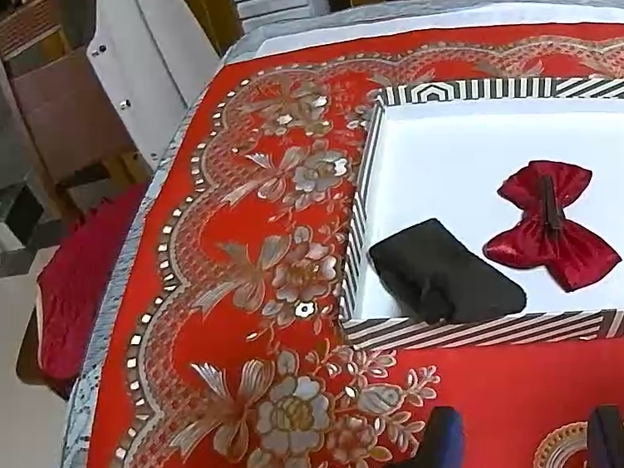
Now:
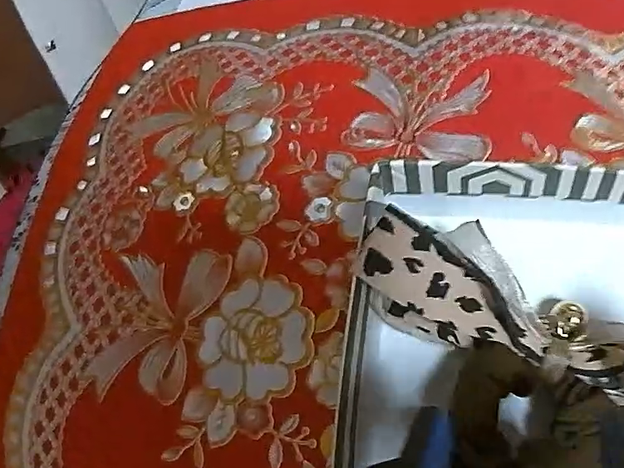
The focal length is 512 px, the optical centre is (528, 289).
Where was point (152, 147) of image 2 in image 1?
[257, 114]
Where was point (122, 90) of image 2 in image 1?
[229, 94]
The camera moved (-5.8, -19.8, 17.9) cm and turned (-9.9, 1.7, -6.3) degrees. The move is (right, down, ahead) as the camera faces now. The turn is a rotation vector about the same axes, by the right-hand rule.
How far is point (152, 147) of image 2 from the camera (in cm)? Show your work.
In image 1: (257, 114)
Lens distortion: too large to triangulate
Depth ≈ 20.7 cm
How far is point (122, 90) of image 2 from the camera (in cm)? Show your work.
In image 1: (229, 94)
Lens distortion: too large to triangulate
Depth ≈ 22.1 cm
